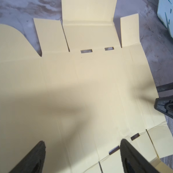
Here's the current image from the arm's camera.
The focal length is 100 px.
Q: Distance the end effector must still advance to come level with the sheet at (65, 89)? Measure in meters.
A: ~0.056 m.
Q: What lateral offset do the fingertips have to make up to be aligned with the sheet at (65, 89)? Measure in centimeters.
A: Left 2.1 cm.
